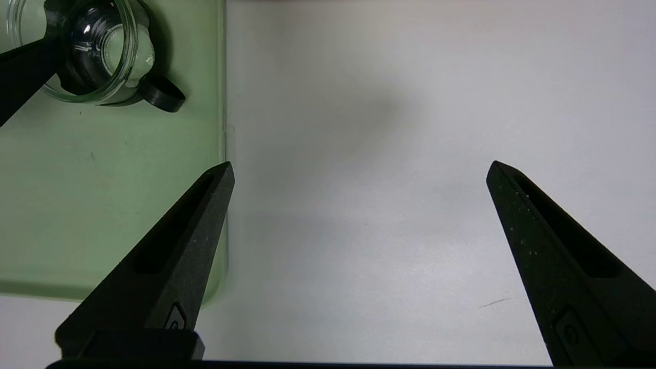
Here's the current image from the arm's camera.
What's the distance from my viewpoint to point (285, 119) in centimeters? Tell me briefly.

In this image, the depth of point (285, 119) is roughly 24.0 centimetres.

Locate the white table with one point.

(410, 127)

